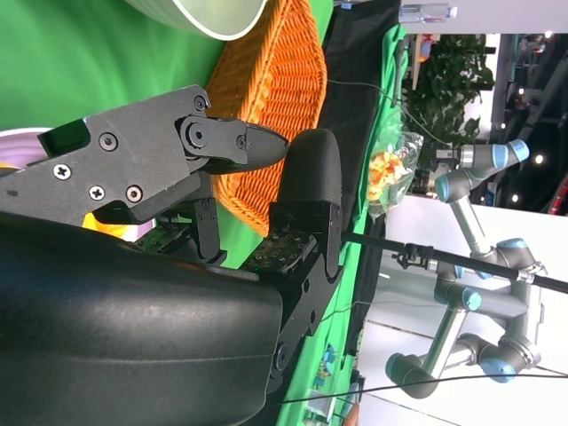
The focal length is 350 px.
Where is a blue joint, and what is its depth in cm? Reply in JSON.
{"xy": [521, 150], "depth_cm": 109.7}
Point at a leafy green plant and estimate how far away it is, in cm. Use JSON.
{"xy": [453, 79], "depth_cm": 400.8}
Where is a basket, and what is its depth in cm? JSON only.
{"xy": [285, 89], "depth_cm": 53.1}
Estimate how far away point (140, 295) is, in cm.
6.9
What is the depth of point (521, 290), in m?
1.41
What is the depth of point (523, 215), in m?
1.71
